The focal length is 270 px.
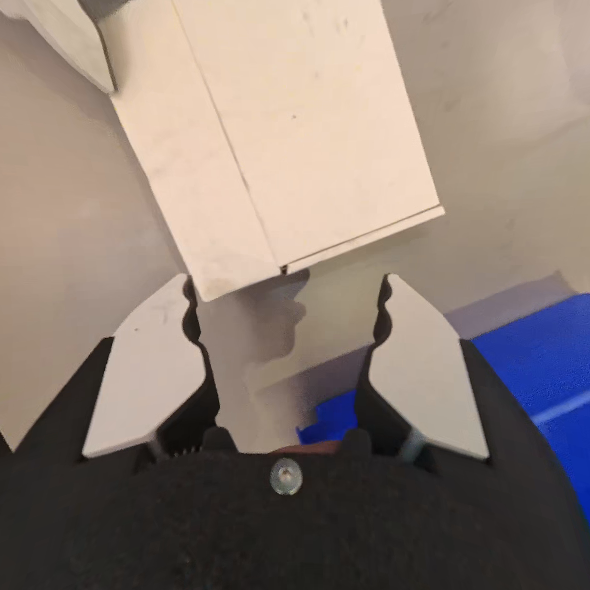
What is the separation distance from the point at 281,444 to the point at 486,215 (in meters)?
0.255

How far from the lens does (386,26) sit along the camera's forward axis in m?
0.142

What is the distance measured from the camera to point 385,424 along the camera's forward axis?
68mm

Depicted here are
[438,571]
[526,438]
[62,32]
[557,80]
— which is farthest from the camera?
[557,80]

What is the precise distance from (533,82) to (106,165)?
0.339 m

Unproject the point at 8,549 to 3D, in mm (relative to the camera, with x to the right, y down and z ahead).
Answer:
(-47, 42, 43)

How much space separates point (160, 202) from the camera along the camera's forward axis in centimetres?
14.5

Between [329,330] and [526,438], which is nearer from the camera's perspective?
[526,438]

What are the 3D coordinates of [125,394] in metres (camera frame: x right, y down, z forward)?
(-0.043, 0.025, 0.067)

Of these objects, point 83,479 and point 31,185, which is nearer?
point 83,479

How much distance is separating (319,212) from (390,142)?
0.056 meters

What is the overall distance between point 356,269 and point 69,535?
0.198 metres

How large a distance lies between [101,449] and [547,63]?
1.230 feet

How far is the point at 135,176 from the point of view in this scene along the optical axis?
0.178 metres

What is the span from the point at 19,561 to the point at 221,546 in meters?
0.033

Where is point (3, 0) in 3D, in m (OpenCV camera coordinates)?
(-0.133, -0.134, 0.117)

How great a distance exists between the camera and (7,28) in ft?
0.519

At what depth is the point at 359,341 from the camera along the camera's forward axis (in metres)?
0.218

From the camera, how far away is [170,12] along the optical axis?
4.97 inches

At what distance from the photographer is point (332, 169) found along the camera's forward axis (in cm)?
14.5

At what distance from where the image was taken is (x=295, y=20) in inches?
5.26

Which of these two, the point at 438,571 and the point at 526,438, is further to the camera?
the point at 526,438

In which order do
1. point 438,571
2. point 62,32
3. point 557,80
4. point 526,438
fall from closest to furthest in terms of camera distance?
point 438,571
point 526,438
point 62,32
point 557,80
